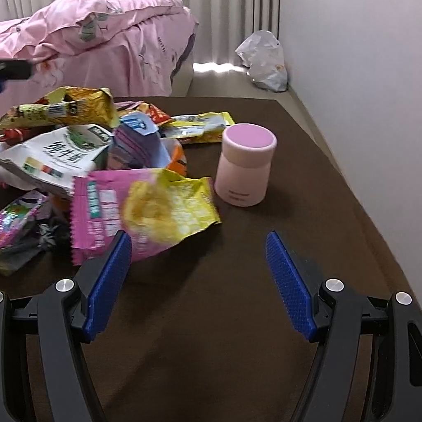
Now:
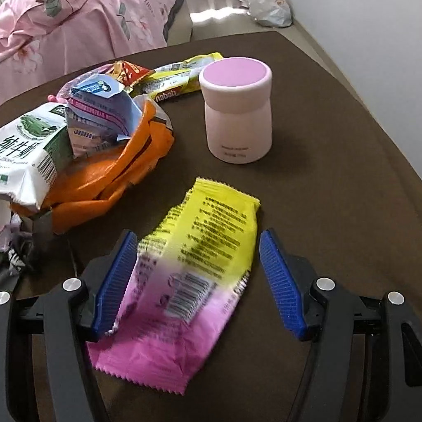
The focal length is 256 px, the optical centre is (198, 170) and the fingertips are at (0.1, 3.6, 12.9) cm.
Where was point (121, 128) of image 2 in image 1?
[145, 160]
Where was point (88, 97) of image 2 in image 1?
[127, 130]
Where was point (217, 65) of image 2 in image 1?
[237, 127]
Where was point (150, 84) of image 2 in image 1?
[170, 130]
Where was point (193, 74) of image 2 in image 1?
[207, 128]
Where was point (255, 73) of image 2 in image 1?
[265, 140]
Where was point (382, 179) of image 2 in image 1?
[349, 232]
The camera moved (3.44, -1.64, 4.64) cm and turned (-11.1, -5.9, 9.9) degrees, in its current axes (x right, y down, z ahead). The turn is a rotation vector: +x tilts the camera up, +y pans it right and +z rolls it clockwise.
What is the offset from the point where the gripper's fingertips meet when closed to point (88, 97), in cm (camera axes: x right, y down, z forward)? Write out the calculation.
In image 1: (127, 130)
Lens distortion: too large to triangulate
Estimated depth ≈ 18.4 cm
Right of the camera ≈ -8.7 cm
Down from the camera ≈ -5.8 cm
From the fingertips = (right, down, depth) - fingertips = (-8.7, -5.8, 18.4) - (0.1, 3.6, 12.9) = (-8.8, -9.4, 5.5) cm
Would the fingertips close on that exact spot? no
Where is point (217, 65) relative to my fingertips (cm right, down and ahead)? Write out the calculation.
In image 1: (237, 127)
Lens distortion: small
Without the rotation = (237, 127) rotated by (11.1, 5.9, -9.9) degrees = (254, 63)
Disparity in x = 254 - 217 = 37 px
Pixels from centre = 254 - 198 = 56 px
Depth = (focal length × move right - pixels from centre × move ahead) / disparity = (256 × 3.44 - 56 × 4.64) / 37 = (880.64 - 259.84) / 37 = 620.8 / 37 = 16.8 cm
Right of the camera ≈ 1.3 cm
Down from the camera ≈ -7.4 cm
From the fingertips = (right, down, depth) - fingertips = (1.3, -7.4, 16.8) - (0.1, 3.6, 12.9) = (1.2, -11.0, 3.9) cm
Would the fingertips close on that exact spot? no
